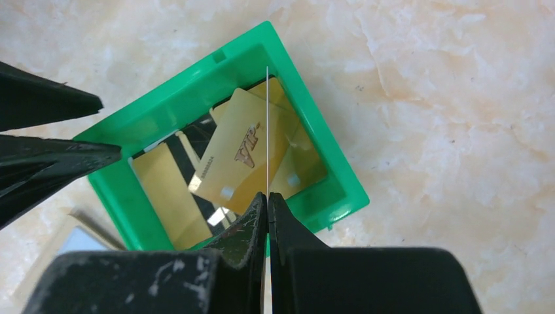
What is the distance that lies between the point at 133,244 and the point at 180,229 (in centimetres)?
3.8

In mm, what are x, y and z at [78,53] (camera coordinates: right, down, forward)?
(-179, -94, 250)

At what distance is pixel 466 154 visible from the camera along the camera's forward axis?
0.749ft

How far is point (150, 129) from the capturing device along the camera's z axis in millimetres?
202

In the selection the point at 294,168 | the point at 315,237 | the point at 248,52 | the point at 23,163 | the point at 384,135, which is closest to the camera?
the point at 315,237

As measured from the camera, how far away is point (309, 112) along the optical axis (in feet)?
0.521

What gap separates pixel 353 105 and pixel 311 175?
74 mm

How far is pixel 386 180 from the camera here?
0.770 feet

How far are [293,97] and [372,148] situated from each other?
0.105m

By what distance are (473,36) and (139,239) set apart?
304 mm

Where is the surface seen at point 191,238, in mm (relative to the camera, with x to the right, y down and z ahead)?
(-72, 66, 234)

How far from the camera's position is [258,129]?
0.681ft

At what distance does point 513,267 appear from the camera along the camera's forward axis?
0.230 metres

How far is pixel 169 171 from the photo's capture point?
9.22 inches

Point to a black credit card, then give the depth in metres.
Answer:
(268, 131), 0.200 metres

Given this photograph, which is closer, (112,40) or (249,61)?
(249,61)

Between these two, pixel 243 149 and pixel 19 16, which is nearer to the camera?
pixel 243 149

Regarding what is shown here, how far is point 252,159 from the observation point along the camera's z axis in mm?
209

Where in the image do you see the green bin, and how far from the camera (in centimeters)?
(177, 84), 16.9 centimeters
